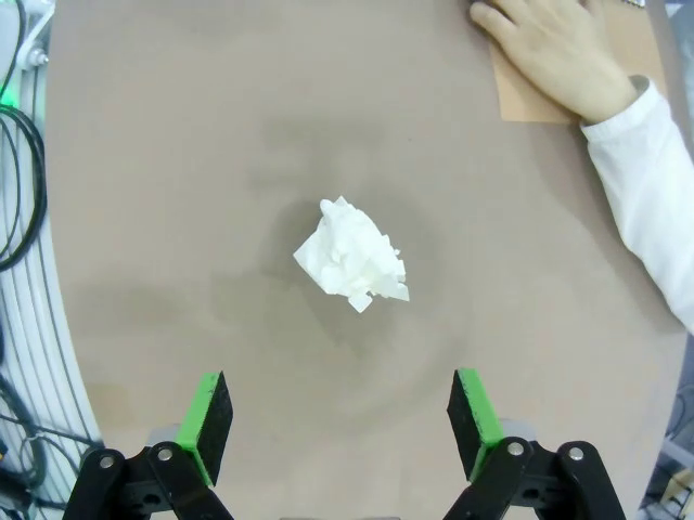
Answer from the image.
Q: Please estimate how far the surface at (149, 406) lies from the ball at (349, 268). Reply in plain English.
A: Going straight from the surface at (149, 406) to the ball at (349, 268) covers 196 mm.
Q: Is it the case that the ball at (349, 268) lies farther from the camera than the surface at (149, 406)? Answer yes or no.
A: no
Q: Could you estimate how far the surface at (455, 245) is from the camera? Reply in plain English.
A: The camera depth at the surface at (455, 245) is 271 mm.
Q: Compute the depth of the surface at (412, 14) in camera coordinates. Reply in plain English.
A: The surface at (412, 14) is at a depth of 241 mm.
Q: What's the distance to the surface at (403, 341) from the camera position? Reply in plain English.
A: Looking through the camera, the surface at (403, 341) is about 279 mm away.
